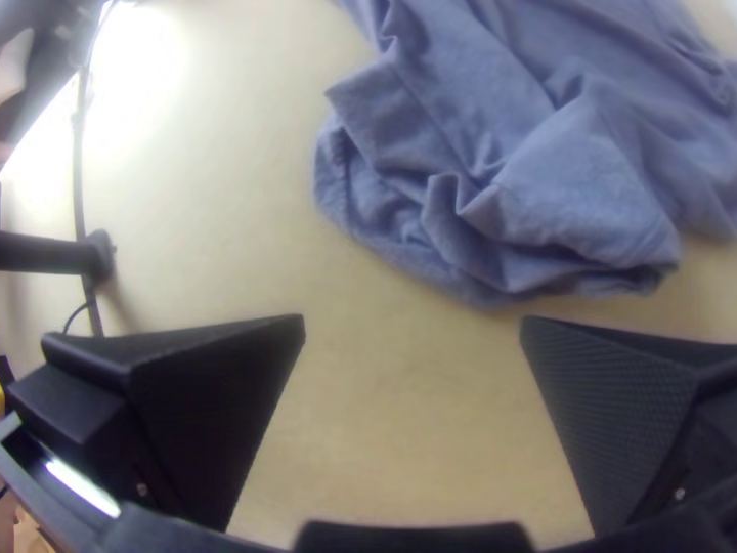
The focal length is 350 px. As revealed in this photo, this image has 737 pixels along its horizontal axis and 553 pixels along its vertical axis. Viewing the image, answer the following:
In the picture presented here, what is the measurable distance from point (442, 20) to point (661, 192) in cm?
18.1

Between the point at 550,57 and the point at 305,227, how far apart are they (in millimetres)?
210

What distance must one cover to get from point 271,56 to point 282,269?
6.31 inches

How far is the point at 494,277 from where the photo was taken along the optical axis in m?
0.177

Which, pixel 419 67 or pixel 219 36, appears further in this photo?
pixel 219 36

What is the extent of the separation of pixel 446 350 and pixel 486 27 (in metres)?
0.222

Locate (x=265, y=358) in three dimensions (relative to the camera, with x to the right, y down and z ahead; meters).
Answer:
(-0.027, 0.022, 0.088)

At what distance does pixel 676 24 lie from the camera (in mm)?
157

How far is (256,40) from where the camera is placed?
0.736 feet

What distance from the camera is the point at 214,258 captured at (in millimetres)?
228

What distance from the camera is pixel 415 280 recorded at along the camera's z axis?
209mm

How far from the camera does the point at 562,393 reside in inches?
3.17

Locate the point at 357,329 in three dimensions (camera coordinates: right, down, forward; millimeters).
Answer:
(-7, 32, 214)

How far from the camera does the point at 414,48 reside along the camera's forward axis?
0.635ft

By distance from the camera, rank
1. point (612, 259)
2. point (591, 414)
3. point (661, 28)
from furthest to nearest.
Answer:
point (661, 28) > point (612, 259) > point (591, 414)

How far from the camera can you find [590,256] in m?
0.140

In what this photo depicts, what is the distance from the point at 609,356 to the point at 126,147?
1.142ft

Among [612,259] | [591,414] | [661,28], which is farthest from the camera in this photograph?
[661,28]

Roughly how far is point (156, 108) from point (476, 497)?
394 mm

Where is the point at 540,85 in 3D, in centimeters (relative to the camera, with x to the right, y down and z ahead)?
(10.8, -12.1, 18.1)

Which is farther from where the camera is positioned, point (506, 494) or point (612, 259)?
point (506, 494)

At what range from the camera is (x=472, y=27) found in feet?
0.579

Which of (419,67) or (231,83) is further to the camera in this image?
(231,83)
